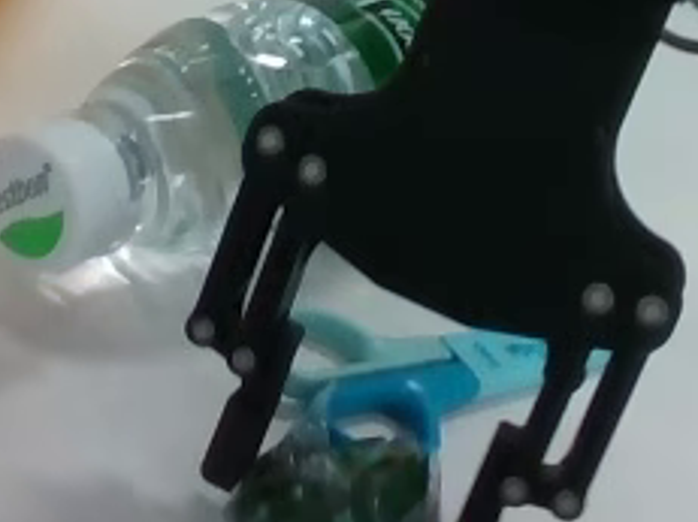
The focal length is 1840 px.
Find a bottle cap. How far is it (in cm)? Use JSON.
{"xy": [55, 188], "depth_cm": 39.0}
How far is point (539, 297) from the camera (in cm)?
32.4
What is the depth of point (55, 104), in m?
0.49
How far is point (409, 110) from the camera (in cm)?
32.4
